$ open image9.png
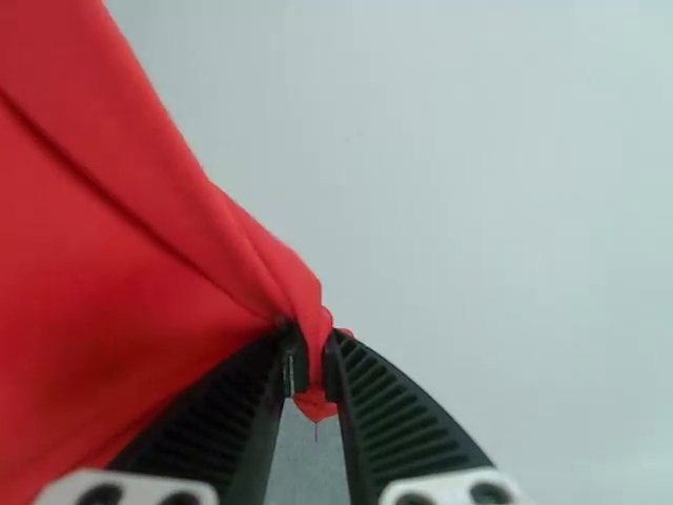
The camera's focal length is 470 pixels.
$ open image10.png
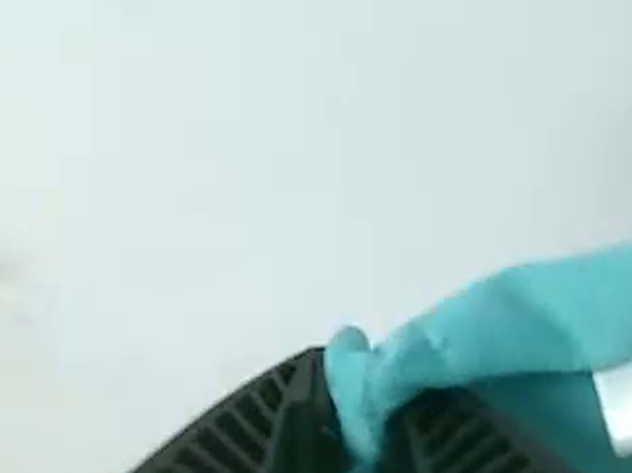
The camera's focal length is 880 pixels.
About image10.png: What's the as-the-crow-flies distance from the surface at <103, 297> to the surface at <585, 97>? 332 mm.
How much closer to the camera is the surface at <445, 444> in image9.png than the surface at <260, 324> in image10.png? 523 mm.
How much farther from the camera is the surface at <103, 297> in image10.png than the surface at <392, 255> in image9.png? 255 mm.
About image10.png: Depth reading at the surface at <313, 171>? 542 mm.
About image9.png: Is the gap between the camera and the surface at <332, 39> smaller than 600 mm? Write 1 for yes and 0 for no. 1
